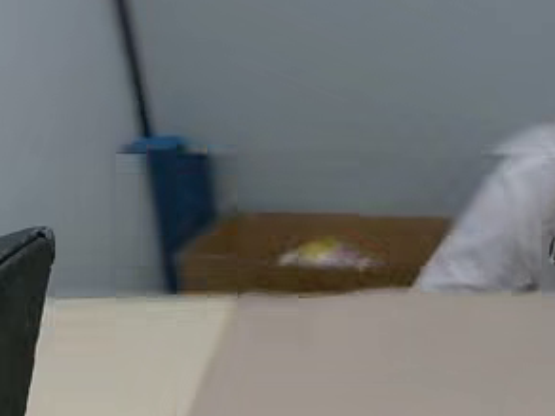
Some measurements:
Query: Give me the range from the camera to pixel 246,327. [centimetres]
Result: 71.5 centimetres.
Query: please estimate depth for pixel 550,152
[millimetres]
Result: 976 millimetres.
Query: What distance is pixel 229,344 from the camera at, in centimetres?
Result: 68.9 centimetres.
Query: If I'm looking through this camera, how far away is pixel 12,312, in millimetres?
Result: 84 millimetres.
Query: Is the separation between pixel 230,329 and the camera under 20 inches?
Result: Nope.
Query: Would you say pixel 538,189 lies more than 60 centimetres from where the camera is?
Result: Yep.
